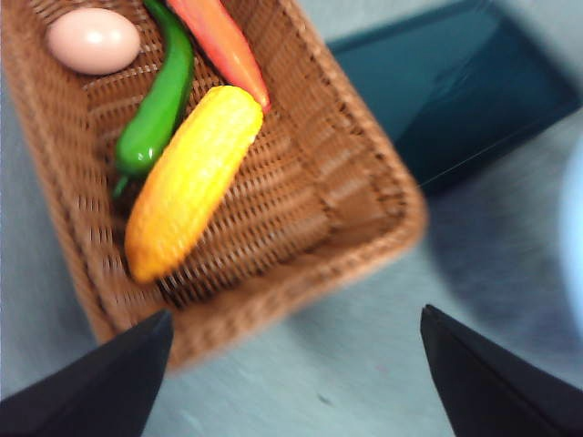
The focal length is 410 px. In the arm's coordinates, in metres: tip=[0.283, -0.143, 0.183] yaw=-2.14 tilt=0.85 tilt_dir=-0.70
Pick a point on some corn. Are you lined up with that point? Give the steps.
Corn: pixel (187, 184)
Spot straight below the gripper: (265, 380)
Error right in the image ≈ -0.055 m
Error up in the image ≈ 0.103 m
Image right, in the arm's axes = (cos(yaw), sin(yaw)) = (cos(-2.14), sin(-2.14)) = (-0.539, -0.842)
Image up, in the arm's axes = (-sin(yaw), cos(yaw)) = (0.842, -0.539)
Move = error right × image right + error up × image up = -0.055 × (-0.539, -0.842) + 0.103 × (0.842, -0.539) = (0.116, -0.009) m
New position = tip + move = (0.283, -0.143) + (0.116, -0.009) = (0.399, -0.152) m
Distance to move = √(0.116² + (-0.009)²) = 0.116 m
Lined up (within 0.02 m)? 0.116 ≥ 0.02, so no
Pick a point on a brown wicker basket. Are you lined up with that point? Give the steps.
Brown wicker basket: pixel (322, 204)
Spot straight below the gripper: (265, 380)
Error right in the image ≈ 0.037 m
Error up in the image ≈ 0.120 m
Image right, in the arm's axes = (cos(yaw), sin(yaw)) = (cos(-2.14), sin(-2.14)) = (-0.539, -0.842)
Image up, in the arm's axes = (-sin(yaw), cos(yaw)) = (0.842, -0.539)
Move = error right × image right + error up × image up = 0.037 × (-0.539, -0.842) + 0.120 × (0.842, -0.539) = (0.081, -0.096) m
New position = tip + move = (0.283, -0.143) + (0.081, -0.096) = (0.364, -0.239) m
Distance to move = √(0.081² + (-0.096)²) = 0.126 m
Lined up (within 0.02 m)? 0.126 ≥ 0.02, so no
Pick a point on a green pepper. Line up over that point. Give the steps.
Green pepper: pixel (142, 141)
Spot straight below the gripper: (265, 380)
Error right in the image ≈ -0.088 m
Error up in the image ≈ 0.139 m
Image right, in the arm's axes = (cos(yaw), sin(yaw)) = (cos(-2.14), sin(-2.14)) = (-0.539, -0.842)
Image up, in the arm's axes = (-sin(yaw), cos(yaw)) = (0.842, -0.539)
Move = error right × image right + error up × image up = -0.088 × (-0.539, -0.842) + 0.139 × (0.842, -0.539) = (0.164, -0.001) m
New position = tip + move = (0.283, -0.143) + (0.164, -0.001) = (0.447, -0.144) m
Distance to move = √(0.164² + (-0.001)²) = 0.164 m
Lined up to begin with (within 0.02 m)? 0.164 ≥ 0.02, so no
